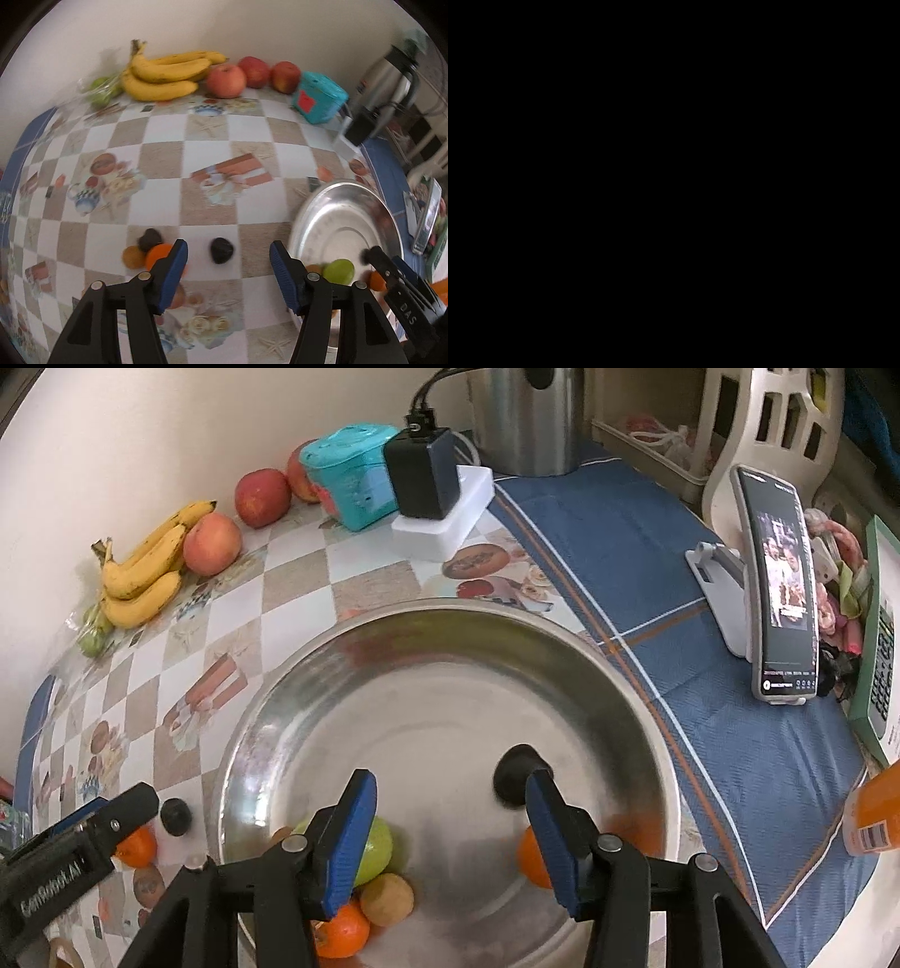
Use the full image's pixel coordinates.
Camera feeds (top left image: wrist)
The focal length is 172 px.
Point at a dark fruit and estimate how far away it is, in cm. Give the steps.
Position in the image: (222, 250)
Edges: (209, 252), (234, 247)
Size in the image = √((234 - 209)² + (252 - 247)²) = 25 px
Actual size ≈ 2.5 cm
Depth = focal length · actual size / size in the image = 172 · 2.5 / 25 = 17.2 cm
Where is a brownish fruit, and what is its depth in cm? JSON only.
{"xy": [134, 256], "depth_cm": 14.9}
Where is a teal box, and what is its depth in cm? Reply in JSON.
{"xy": [319, 97], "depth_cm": 23.0}
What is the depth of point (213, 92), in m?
0.272
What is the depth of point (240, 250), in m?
0.182
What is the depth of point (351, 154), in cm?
24.3
